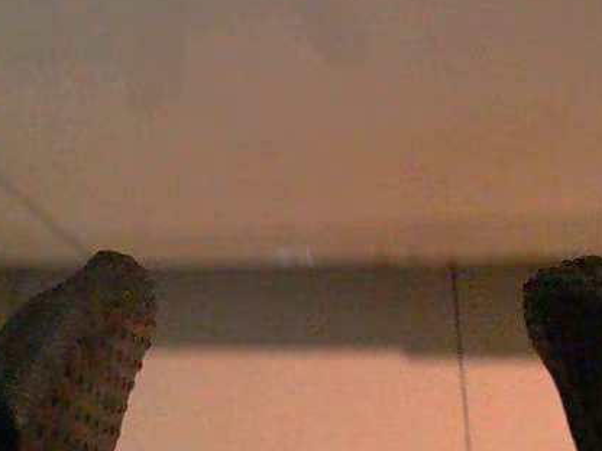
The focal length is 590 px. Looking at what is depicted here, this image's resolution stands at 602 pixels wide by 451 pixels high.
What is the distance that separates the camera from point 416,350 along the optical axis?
0.71m

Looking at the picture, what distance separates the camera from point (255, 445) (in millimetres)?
686

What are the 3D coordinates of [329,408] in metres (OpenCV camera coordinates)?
(0.034, 0.222, 0.697)

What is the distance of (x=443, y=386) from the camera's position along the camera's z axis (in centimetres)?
69.3

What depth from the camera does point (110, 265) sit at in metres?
0.09

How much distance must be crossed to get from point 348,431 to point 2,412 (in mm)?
667

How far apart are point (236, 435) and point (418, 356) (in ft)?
0.79

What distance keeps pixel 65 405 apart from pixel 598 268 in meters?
0.08

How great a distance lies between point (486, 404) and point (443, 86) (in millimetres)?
447

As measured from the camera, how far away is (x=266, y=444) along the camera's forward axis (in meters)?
0.69

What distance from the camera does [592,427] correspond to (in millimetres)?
80

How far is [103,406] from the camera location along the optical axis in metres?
0.08

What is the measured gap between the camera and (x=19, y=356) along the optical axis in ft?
0.22

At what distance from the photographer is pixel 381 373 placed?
0.71 metres

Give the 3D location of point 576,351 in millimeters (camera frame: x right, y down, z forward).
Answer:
(41, 19, 85)

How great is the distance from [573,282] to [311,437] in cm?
64.4

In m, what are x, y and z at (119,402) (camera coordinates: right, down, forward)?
(-0.027, 0.026, 0.085)
